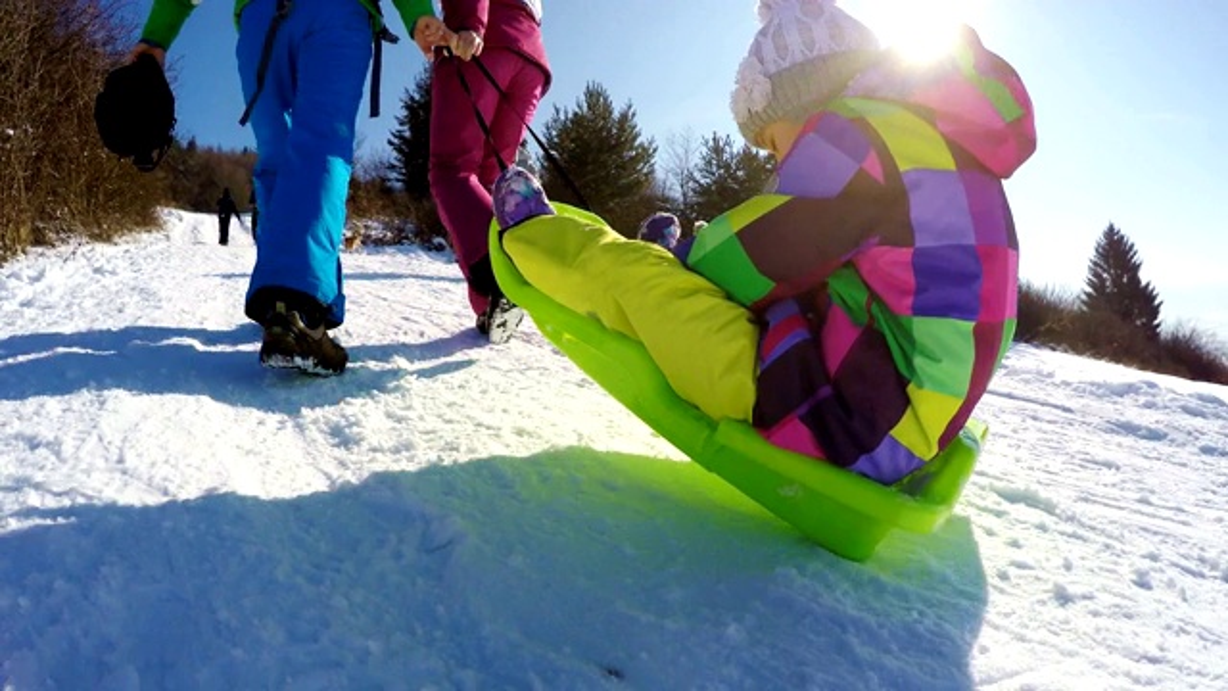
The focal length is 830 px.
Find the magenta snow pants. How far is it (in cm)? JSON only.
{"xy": [474, 150], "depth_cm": 230.9}
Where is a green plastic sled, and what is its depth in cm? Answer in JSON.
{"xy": [743, 450], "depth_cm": 117.3}
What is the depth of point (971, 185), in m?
1.174
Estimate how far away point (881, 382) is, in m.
1.147
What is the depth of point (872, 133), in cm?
118.6
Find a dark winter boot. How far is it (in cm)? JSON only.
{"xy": [300, 344], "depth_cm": 163.2}
